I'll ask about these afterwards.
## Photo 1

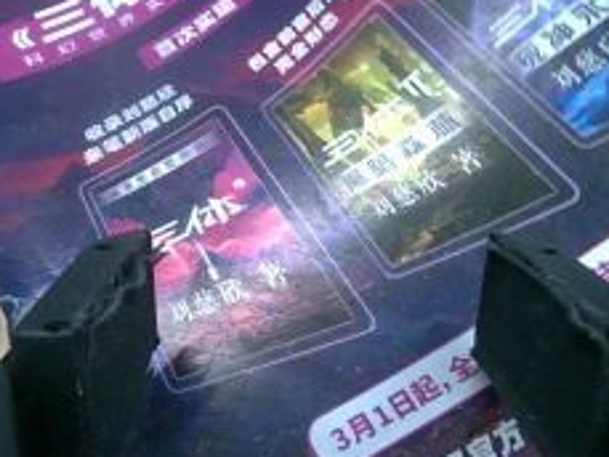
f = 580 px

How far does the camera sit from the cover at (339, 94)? about 5.6 inches
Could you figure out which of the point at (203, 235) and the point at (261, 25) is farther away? the point at (261, 25)
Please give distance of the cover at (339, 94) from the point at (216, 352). about 2.8 inches
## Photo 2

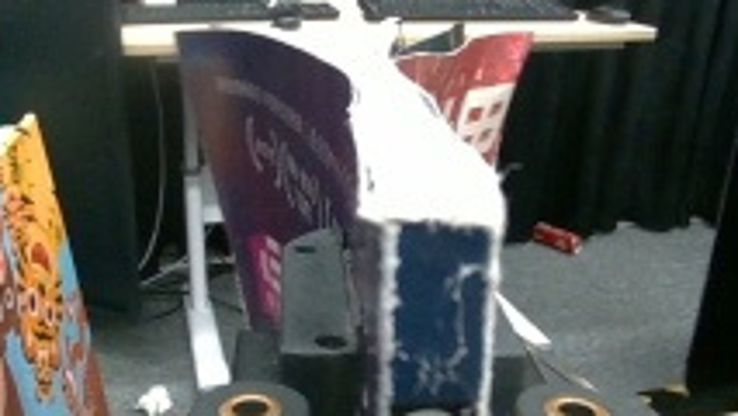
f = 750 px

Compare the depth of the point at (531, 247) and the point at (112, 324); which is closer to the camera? the point at (112, 324)
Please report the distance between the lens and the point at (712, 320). about 57.7 inches
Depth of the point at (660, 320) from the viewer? about 77.5 inches
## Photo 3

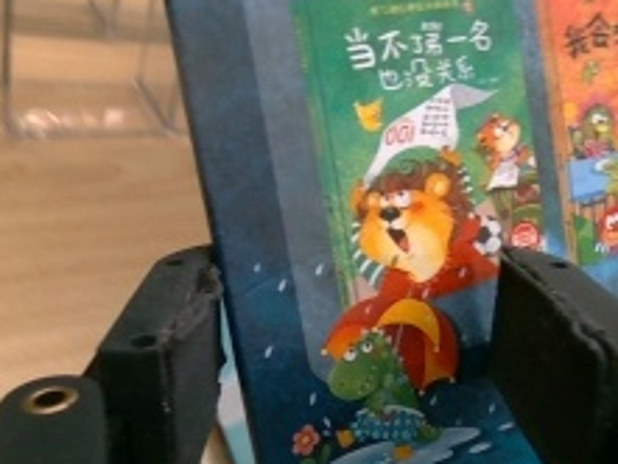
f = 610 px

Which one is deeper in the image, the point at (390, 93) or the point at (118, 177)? the point at (118, 177)
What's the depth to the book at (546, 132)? about 4.2 inches
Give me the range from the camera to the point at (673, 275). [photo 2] about 87.0 inches
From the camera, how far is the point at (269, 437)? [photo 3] about 3.6 inches
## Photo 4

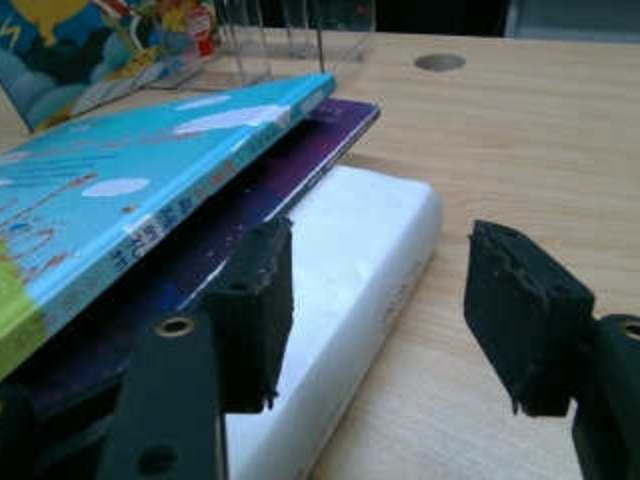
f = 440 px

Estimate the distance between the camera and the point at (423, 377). about 6.6 inches
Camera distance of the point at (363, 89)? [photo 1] about 5.5 inches
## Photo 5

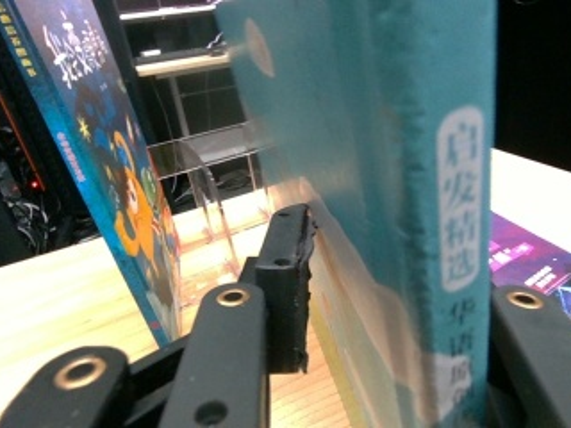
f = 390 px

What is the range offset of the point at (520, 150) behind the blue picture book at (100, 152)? about 45.6 inches
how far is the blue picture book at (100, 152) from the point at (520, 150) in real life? about 61.7 inches
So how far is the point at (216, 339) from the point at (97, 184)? about 8.4 inches
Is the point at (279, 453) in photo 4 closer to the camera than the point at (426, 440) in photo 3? no
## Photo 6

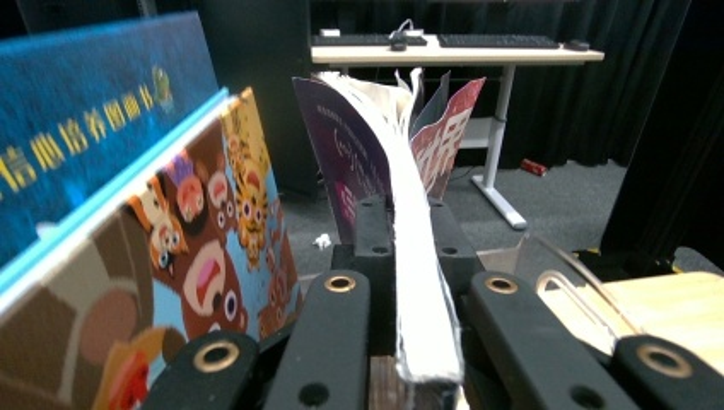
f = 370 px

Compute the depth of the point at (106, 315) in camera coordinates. about 3.4 inches
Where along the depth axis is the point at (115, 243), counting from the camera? about 3.6 inches
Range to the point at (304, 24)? about 49.2 inches
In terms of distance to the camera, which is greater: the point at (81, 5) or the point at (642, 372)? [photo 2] the point at (642, 372)
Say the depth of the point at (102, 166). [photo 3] about 11.2 inches
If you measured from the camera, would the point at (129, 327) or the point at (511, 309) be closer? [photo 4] the point at (511, 309)
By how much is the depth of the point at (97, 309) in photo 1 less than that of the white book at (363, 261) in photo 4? 3.7 inches
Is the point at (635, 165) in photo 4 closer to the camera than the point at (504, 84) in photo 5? yes
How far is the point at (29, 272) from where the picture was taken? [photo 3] about 8.8 inches
